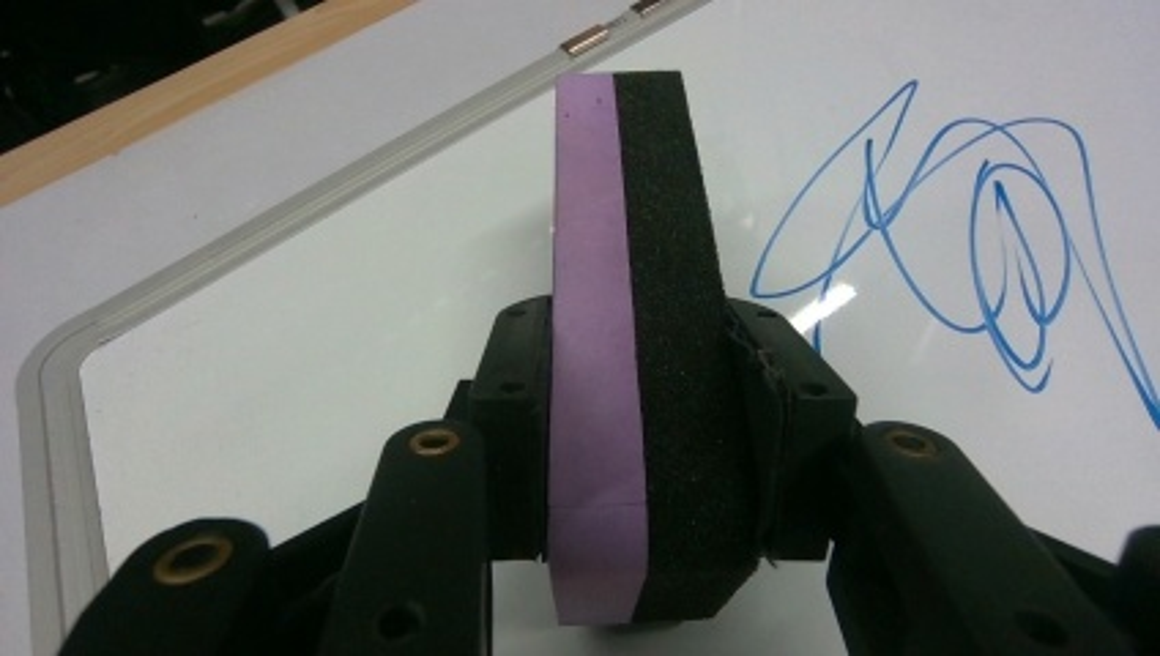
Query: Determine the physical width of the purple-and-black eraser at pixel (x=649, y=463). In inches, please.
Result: 1.0 inches wide.
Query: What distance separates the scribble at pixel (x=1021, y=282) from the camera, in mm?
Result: Depth: 143 millimetres.
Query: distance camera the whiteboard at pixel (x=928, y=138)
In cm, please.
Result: I'd say 17.4 centimetres.
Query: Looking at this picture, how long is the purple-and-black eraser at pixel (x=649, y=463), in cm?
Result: Around 10.3 centimetres, longest side.
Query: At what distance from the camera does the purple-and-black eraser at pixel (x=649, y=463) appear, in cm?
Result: It's 8.0 centimetres away.
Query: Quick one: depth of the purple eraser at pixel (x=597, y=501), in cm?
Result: Somewhere near 7.7 centimetres.
